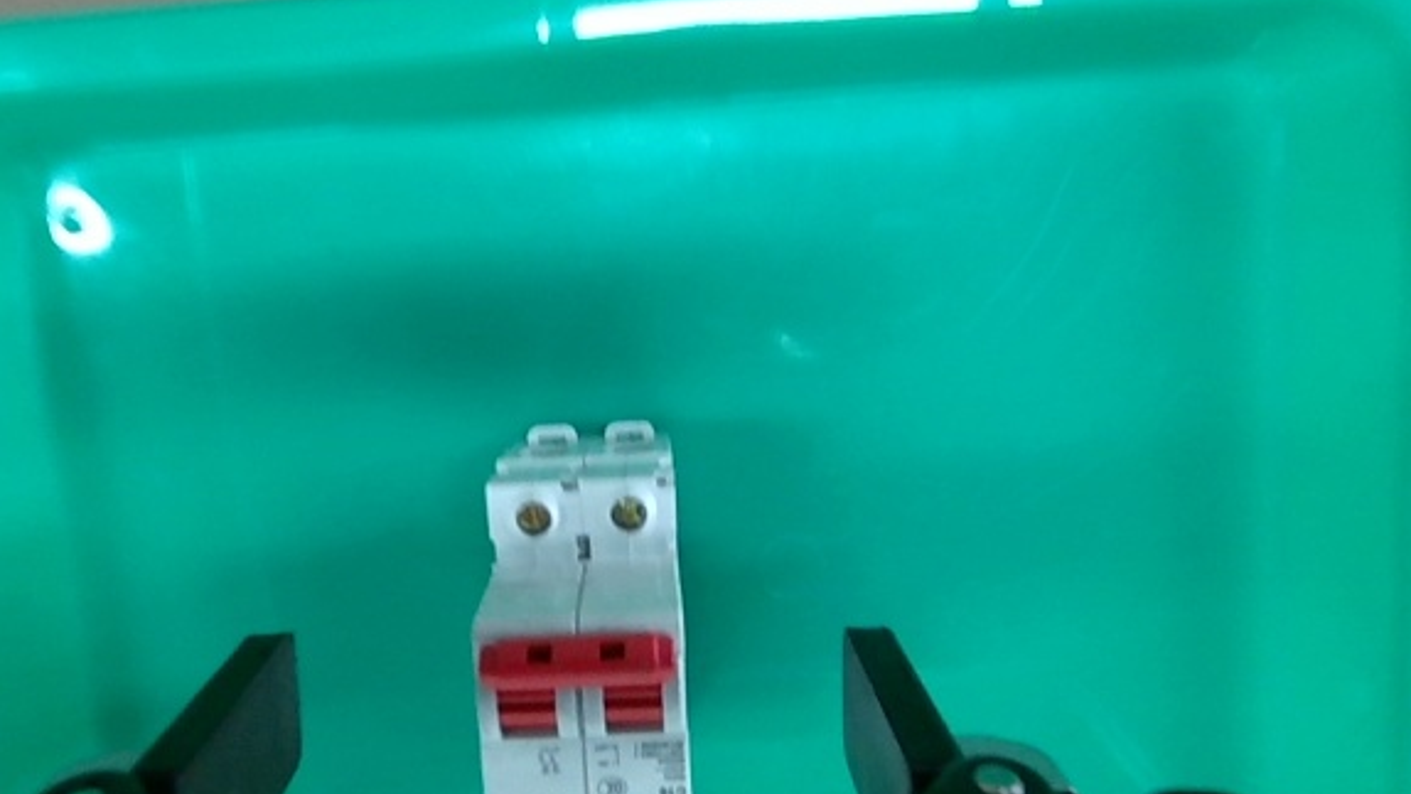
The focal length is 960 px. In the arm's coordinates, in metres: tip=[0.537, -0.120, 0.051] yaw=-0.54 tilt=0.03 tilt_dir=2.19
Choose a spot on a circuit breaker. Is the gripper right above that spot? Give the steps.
Circuit breaker: pixel (581, 640)
Where the gripper would land: (570, 650)
Offset right in the image ≈ 0.003 m
Offset up in the image ≈ 0.005 m
Image right, in the arm's axes = (cos(yaw), sin(yaw)) = (cos(-0.54), sin(-0.54)) = (0.858, -0.514)
Image up, in the arm's axes = (-sin(yaw), cos(yaw)) = (0.514, 0.858)
Move = offset right × image right + offset up × image up = 0.003 × (0.858, -0.514) + 0.005 × (0.514, 0.858) = (0.005, 0.003) m
New position = tip + move = (0.537, -0.120) + (0.005, 0.003) = (0.542, -0.117) m
Distance to move = √(0.005² + 0.003²) = 0.006 m
Lined up (within 0.02 m)? 0.006 < 0.02, so yes
